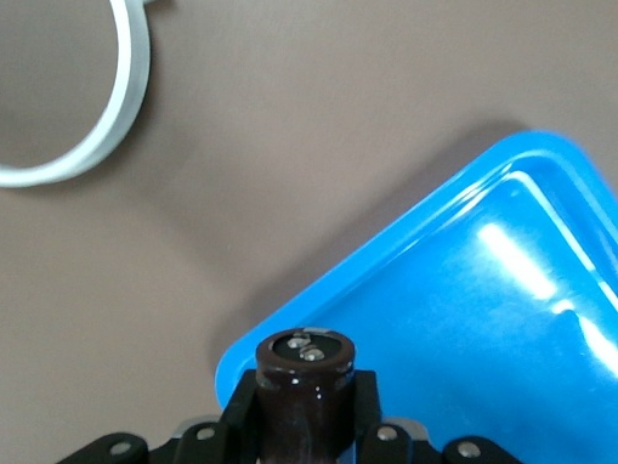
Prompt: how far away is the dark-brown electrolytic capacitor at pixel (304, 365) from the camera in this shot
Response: approx. 13.2 cm

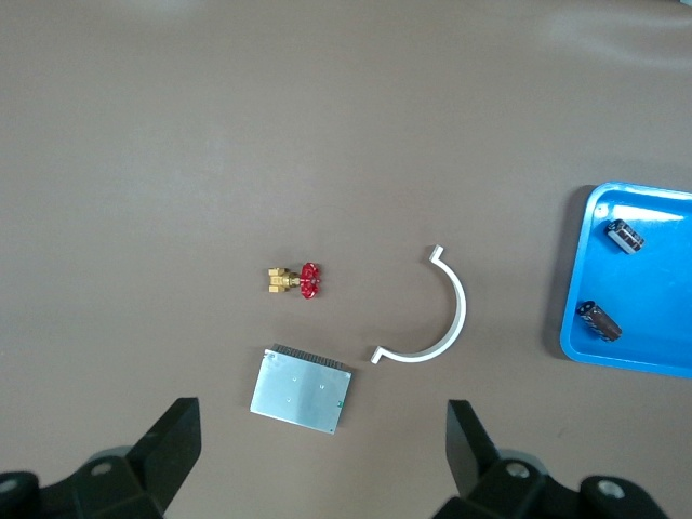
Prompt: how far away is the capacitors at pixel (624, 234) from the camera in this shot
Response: approx. 58.5 cm

